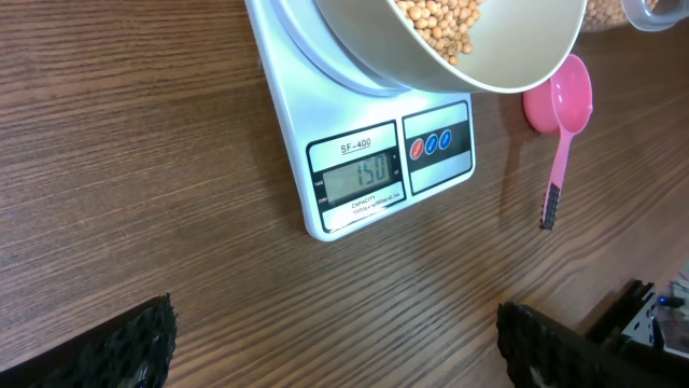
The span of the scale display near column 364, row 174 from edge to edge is 1.9 centimetres.
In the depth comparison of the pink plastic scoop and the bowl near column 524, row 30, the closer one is the bowl.
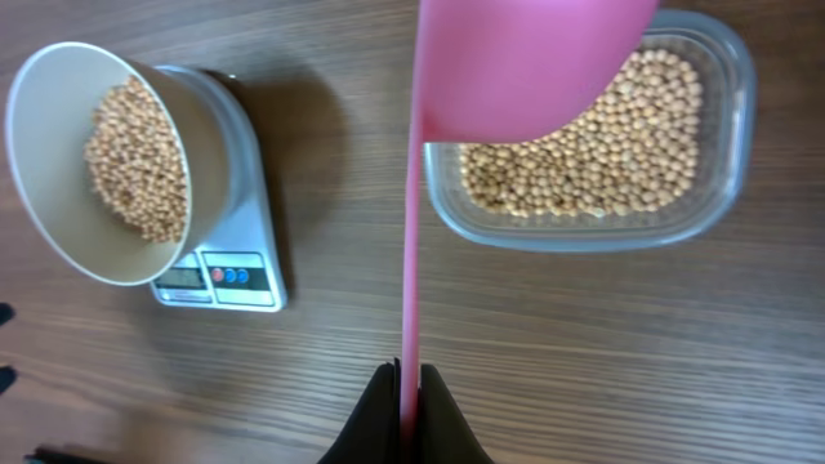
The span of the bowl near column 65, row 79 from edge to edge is 16.4 centimetres.
